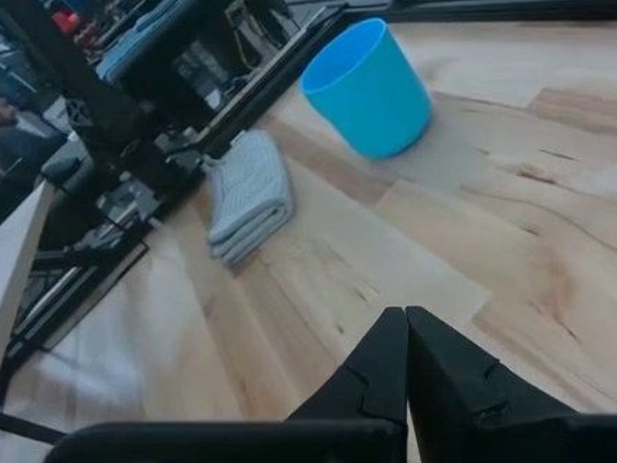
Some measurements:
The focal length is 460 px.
From the end effector fingertips to the blue mug at 360,84 it is 11.1 inches.
